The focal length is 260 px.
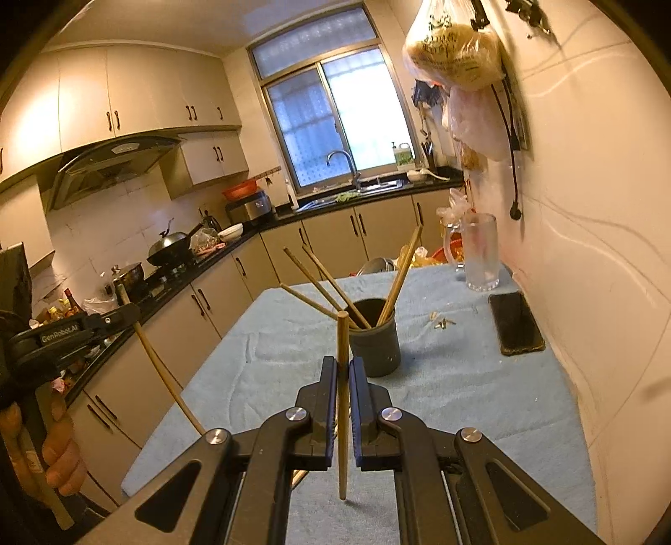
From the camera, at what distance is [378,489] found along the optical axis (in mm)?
229

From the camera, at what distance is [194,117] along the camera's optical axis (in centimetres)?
129.6

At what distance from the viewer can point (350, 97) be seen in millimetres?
1674

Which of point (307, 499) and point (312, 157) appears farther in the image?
point (312, 157)

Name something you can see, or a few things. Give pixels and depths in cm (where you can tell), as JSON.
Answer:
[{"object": "glass mug", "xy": [480, 256]}, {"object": "phone", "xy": [516, 323], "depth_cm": 36.8}, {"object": "paler chopstick", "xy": [343, 403]}, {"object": "dark holder", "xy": [374, 340], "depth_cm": 34.7}]

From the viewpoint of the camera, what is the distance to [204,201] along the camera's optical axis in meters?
1.886

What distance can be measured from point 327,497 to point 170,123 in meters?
1.926

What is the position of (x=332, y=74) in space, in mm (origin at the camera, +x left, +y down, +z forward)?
(67, -1870, 1574)

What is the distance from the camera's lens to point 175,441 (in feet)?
1.121

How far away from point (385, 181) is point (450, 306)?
1.653m

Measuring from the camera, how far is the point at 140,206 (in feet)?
4.264

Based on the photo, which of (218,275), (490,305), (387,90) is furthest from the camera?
(387,90)

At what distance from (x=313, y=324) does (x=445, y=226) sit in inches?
39.83

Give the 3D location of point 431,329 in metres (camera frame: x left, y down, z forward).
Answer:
(-0.164, 0.060, 0.442)

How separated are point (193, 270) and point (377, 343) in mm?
1276

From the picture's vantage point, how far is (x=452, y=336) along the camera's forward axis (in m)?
0.410

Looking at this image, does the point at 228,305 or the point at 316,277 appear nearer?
the point at 228,305

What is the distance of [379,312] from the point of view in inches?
15.37
